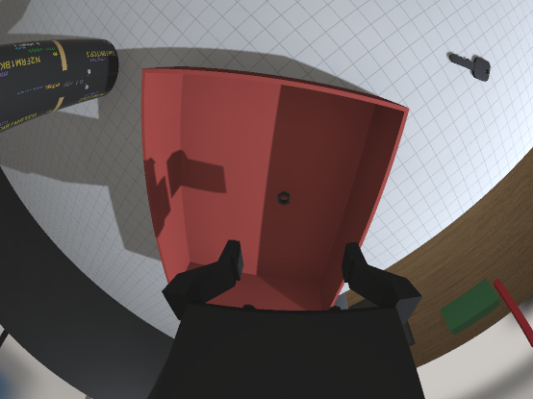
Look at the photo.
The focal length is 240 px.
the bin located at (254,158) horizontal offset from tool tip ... 30 mm left
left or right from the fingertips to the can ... left
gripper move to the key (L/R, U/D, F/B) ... 154 mm right, 122 mm up, 65 mm forward
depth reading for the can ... 91 mm
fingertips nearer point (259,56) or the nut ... the nut
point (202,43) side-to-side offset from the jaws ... 66 mm left
